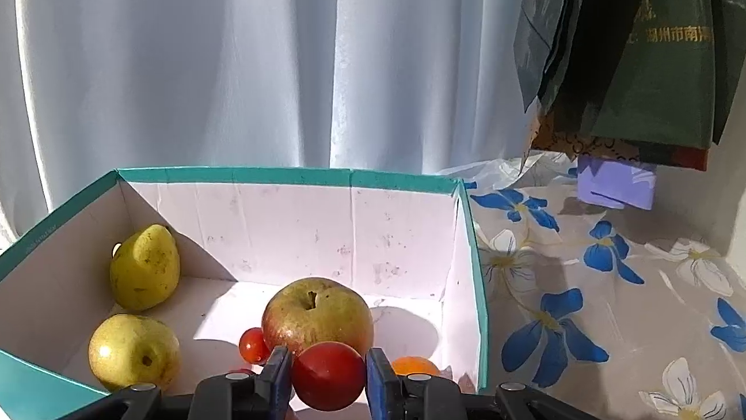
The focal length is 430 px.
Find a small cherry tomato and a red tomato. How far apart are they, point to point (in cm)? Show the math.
Small cherry tomato: at (255, 344), depth: about 28.4 cm
Red tomato: at (328, 376), depth: about 12.3 cm
Offset in the image plane: about 5.4 cm
Depth offset = 28.4 - 12.3 = 16.1 cm
Total distance = sqrt(offset in the image plane^2 + depth offset^2) = sqrt(5.4^2 + 16.1^2) = 17.0 cm
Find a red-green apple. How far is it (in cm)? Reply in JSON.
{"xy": [318, 314], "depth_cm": 25.2}
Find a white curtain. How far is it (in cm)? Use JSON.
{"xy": [206, 41], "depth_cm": 40.0}
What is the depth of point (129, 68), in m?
0.39
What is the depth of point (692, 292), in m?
0.31
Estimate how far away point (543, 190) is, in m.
0.50
